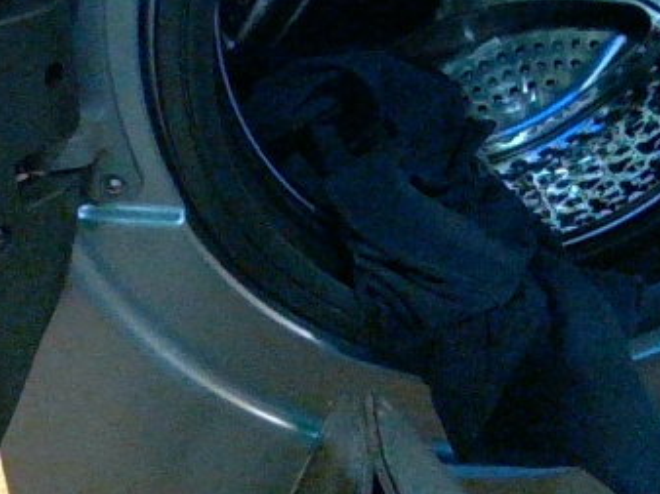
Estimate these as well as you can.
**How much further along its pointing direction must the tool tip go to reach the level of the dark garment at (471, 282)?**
11.2 in

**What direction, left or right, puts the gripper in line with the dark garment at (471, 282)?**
right

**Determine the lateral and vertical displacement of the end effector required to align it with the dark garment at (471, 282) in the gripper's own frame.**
right: 3.8 in and down: 5.9 in

